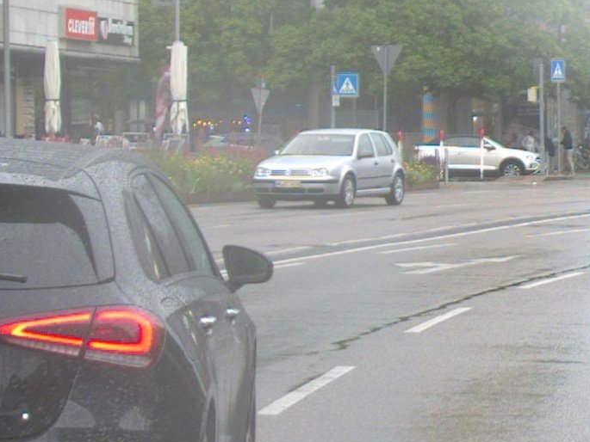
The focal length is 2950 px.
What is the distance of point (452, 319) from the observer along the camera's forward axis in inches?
905

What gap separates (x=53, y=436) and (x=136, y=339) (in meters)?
0.32

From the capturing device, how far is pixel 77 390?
7.45 metres

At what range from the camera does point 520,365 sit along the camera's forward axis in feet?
60.5

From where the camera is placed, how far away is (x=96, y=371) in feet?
24.9

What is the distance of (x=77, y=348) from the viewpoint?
7.52m

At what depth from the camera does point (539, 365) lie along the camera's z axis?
18.6 metres

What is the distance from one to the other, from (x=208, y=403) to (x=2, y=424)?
1.92 feet

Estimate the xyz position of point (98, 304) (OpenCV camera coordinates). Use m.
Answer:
(-0.51, 0.21, 7.64)

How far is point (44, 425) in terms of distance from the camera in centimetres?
749

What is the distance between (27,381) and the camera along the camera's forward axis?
7.59 meters

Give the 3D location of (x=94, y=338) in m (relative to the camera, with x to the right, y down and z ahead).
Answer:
(-0.52, 0.30, 7.64)

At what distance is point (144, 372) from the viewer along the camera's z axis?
25.3ft

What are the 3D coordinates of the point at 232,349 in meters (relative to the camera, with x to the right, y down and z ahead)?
(-0.16, 0.33, 7.67)
